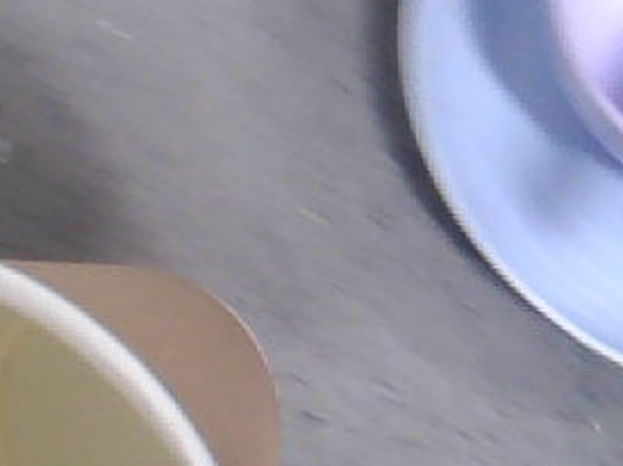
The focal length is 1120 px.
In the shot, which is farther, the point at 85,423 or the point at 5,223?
the point at 5,223

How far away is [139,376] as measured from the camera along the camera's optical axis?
9.7 cm

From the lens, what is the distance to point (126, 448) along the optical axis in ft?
0.641

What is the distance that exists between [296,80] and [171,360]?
195mm

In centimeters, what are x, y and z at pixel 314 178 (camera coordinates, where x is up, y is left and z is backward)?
(1.7, -0.1, -35.1)

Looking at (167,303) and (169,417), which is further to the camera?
(167,303)

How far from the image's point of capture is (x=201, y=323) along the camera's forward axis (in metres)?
0.251

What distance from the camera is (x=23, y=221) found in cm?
34.5

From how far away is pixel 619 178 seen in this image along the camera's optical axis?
1.133 ft

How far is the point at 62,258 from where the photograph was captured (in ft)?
1.120

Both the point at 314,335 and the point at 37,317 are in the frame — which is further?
the point at 314,335

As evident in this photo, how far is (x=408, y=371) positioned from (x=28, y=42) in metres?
0.161

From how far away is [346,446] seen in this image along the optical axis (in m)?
0.327

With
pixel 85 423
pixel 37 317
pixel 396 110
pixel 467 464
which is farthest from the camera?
pixel 396 110

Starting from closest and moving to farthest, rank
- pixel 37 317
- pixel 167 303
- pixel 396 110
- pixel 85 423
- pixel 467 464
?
1. pixel 37 317
2. pixel 85 423
3. pixel 167 303
4. pixel 467 464
5. pixel 396 110

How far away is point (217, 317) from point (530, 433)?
0.109m

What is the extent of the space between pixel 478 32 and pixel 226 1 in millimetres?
82

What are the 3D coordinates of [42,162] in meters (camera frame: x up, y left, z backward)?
(0.022, 0.085, -0.351)

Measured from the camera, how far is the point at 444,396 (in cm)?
33.2

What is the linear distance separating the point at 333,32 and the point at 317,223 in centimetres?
6.4

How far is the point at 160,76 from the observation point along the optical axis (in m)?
0.360

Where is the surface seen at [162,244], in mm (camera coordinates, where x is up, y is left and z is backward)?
(-4, 46, -343)

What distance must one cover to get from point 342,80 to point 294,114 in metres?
0.019
